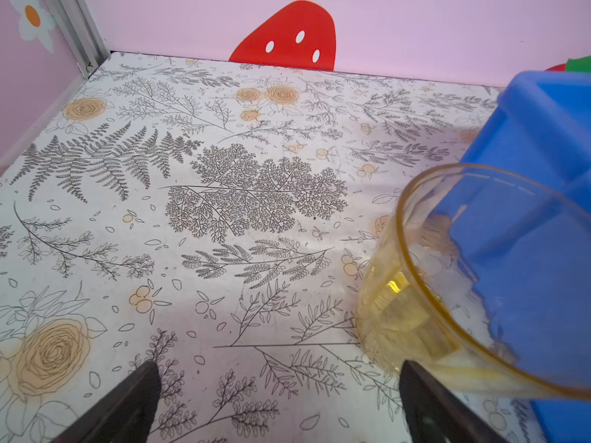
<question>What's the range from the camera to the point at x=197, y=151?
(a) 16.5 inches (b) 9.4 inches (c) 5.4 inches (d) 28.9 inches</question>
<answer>b</answer>
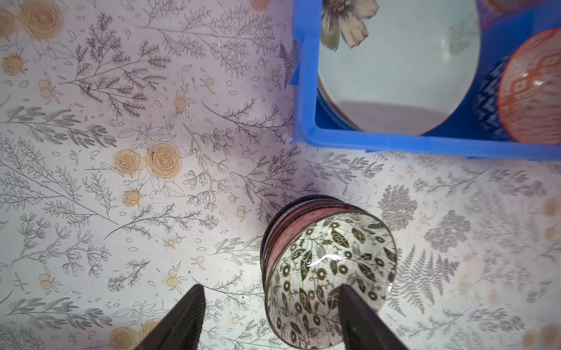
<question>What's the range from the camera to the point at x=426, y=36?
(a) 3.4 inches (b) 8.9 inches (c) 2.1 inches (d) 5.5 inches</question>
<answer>b</answer>
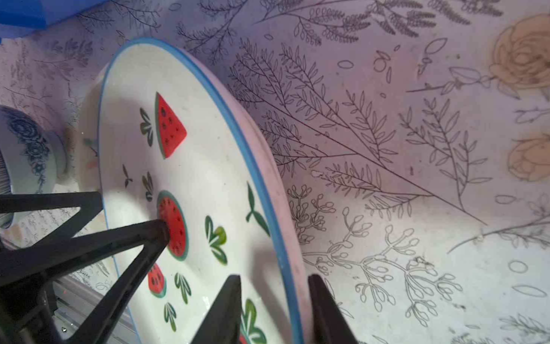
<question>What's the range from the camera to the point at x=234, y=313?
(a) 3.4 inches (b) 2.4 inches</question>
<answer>a</answer>
